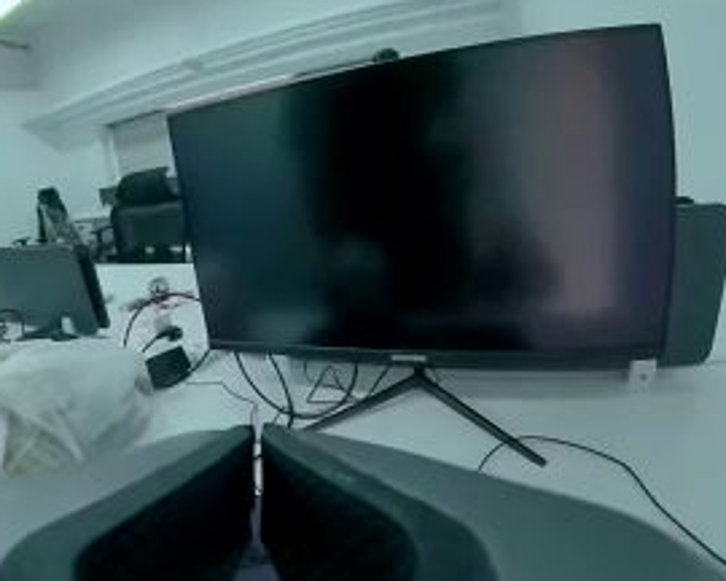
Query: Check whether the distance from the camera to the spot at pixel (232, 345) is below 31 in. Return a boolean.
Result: true
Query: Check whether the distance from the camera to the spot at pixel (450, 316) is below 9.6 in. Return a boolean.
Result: false
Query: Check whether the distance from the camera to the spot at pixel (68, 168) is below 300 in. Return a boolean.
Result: true
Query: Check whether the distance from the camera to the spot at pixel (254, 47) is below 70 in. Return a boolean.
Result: false
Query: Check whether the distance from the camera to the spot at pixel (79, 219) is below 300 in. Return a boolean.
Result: true
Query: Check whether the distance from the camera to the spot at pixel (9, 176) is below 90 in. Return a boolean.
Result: false
